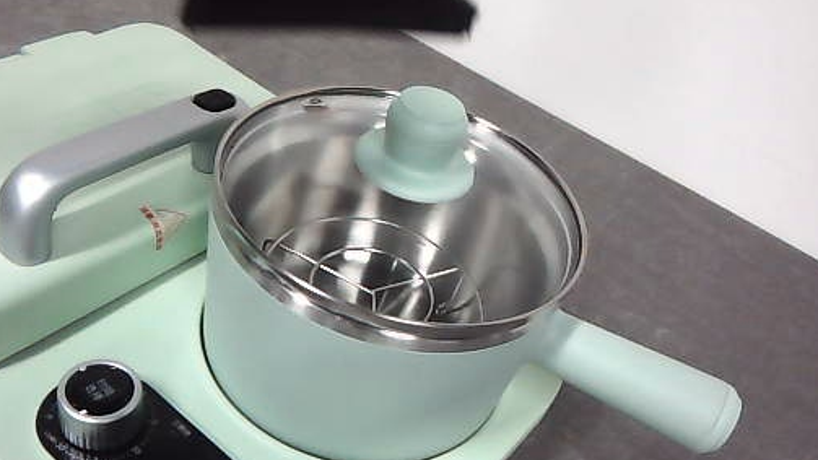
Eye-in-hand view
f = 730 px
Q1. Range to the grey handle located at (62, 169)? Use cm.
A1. About 30.3 centimetres

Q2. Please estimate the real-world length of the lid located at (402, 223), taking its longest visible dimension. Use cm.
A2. About 14.7 centimetres

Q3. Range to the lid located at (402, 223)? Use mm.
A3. About 371 millimetres

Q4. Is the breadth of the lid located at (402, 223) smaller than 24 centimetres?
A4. Yes

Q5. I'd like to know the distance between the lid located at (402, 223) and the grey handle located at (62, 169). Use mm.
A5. About 162 millimetres

